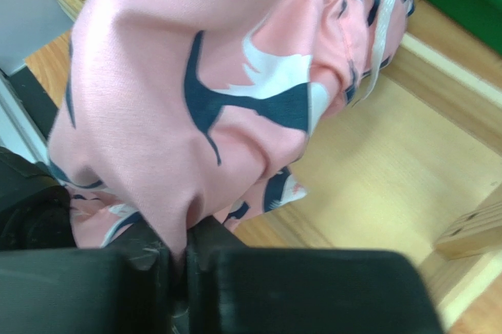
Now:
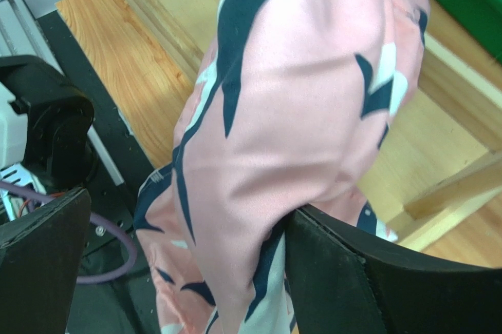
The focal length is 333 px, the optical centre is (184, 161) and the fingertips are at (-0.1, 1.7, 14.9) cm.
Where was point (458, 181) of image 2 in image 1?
[496, 229]
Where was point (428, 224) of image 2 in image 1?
[468, 274]
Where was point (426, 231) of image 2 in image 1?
[468, 284]
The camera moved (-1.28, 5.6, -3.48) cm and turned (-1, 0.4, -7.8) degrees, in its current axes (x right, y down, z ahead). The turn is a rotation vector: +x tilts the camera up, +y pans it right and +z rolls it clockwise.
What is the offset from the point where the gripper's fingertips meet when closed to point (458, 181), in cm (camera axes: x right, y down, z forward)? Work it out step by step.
Match in image 1: (496, 229)
Lens distortion: small
With the camera's turn undone = (496, 229) rotated by (1, -0.4, 7.8) degrees = (479, 264)
Shift in y = 264 − 181 = 83 px
Pixels from centre = 264 − 161 = 103 px
Depth = (focal length × move down − pixels from centre × move ahead) ÷ shift = (333 × 5.6 − 103 × (-3.48)) ÷ 83 = (1864.8 − (-358.44)) ÷ 83 = 2223.24 ÷ 83 = 26.8 cm
Right of the camera ≈ 22.4 cm
Down from the camera ≈ 1.7 cm
From the fingertips = (right, down, depth) − fingertips = (22.4, 1.7, 26.8) − (-0.1, 1.7, 14.9) = (22.5, 0.0, 11.9) cm
Between the fingers? no
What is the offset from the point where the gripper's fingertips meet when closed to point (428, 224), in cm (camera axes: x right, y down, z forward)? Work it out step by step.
Match in image 1: (468, 274)
Lens distortion: small
With the camera's turn undone = (468, 274) rotated by (1, -0.4, 7.8) degrees = (445, 304)
Shift in y = 304 − 224 = 80 px
Pixels from centre = 304 − 161 = 143 px
Depth = (focal length × move down − pixels from centre × move ahead) ÷ shift = (333 × 5.6 − 143 × (-3.48)) ÷ 80 = (1864.8 − (-497.64)) ÷ 80 = 2362.44 ÷ 80 = 29.5 cm
Right of the camera ≈ 21.9 cm
Down from the camera ≈ 5.7 cm
From the fingertips = (right, down, depth) − fingertips = (21.9, 5.7, 29.5) − (-0.1, 1.7, 14.9) = (22.0, 4.0, 14.6) cm
Between the fingers? no
